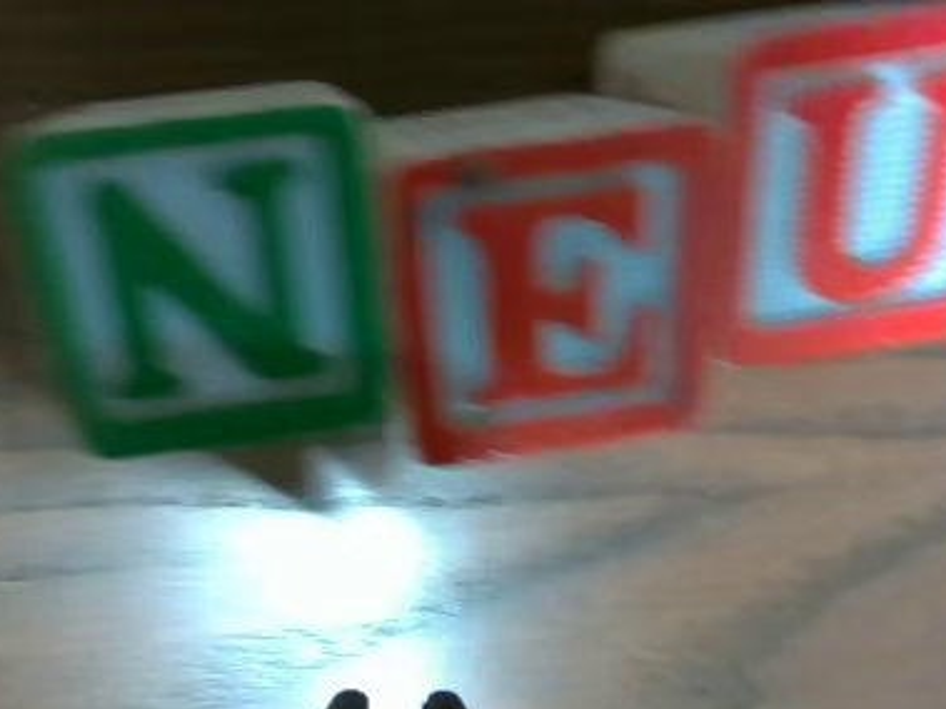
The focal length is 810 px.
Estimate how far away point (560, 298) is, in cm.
7.3
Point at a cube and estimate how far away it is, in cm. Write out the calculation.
Location: (190, 195)
Edges: (34, 289), (373, 249)
Apparent size = √((373 − 34)² + (289 − 249)²) = 341 px
True size ≈ 2.8 cm
Depth = focal length × true size ÷ apparent size = 810 × 2.8 ÷ 341 = 6.7 cm
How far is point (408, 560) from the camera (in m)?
0.121
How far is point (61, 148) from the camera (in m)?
0.063
